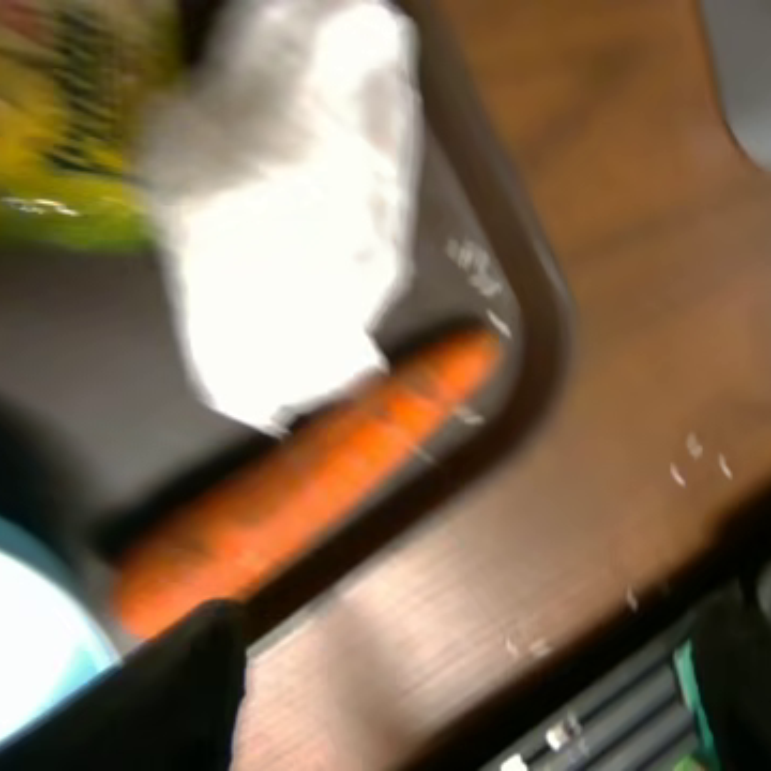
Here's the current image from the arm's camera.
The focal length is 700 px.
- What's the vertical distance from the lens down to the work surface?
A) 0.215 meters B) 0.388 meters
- A)
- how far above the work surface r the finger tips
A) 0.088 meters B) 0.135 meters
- B)
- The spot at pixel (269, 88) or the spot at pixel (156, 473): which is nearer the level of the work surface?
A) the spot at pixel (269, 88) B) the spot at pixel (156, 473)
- B)
